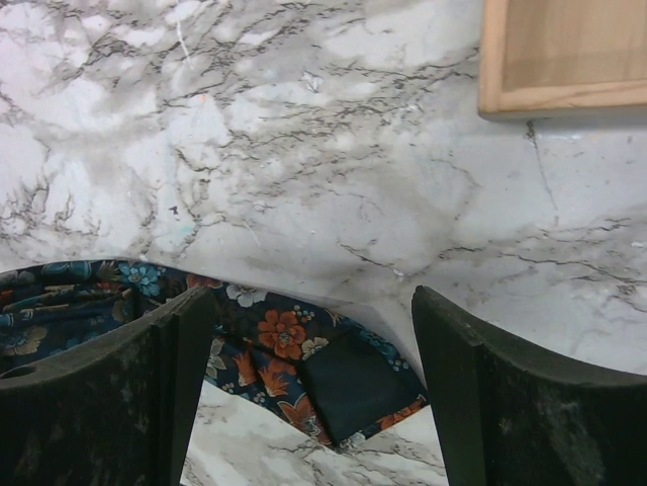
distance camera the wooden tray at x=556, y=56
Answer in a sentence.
The distance from the camera to the wooden tray is 14.3cm.
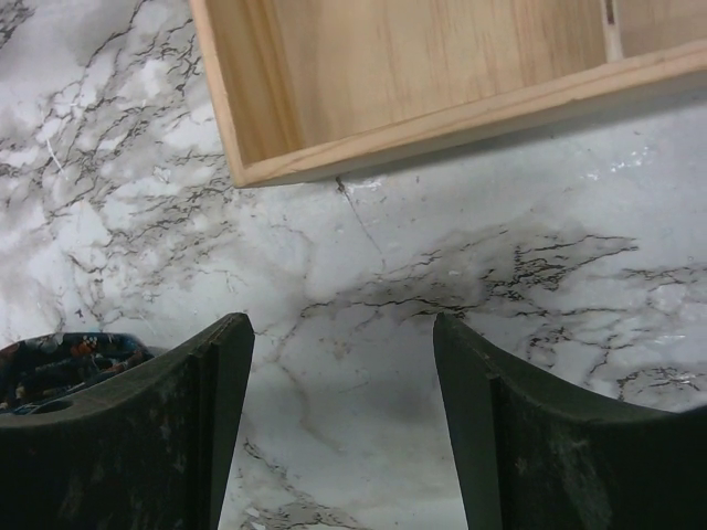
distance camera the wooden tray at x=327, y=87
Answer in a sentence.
The distance from the camera to the wooden tray is 17.1cm.
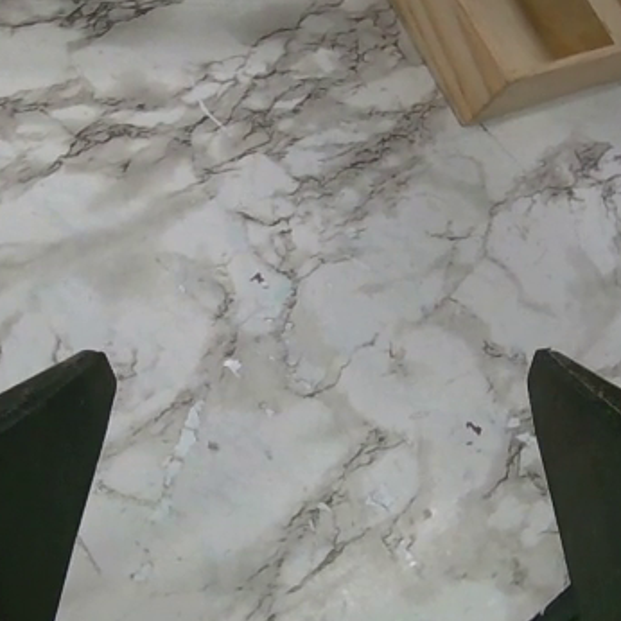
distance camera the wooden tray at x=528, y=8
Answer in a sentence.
The distance from the camera to the wooden tray is 50.9cm.
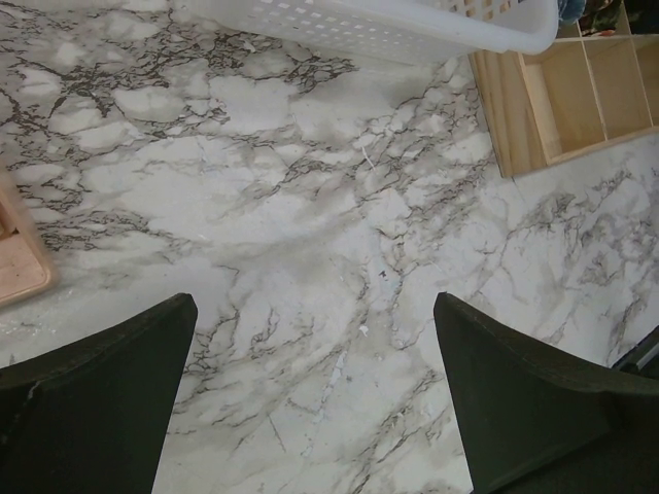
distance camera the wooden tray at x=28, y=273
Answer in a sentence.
The distance from the camera to the wooden tray at x=28, y=273 is 21.0cm.
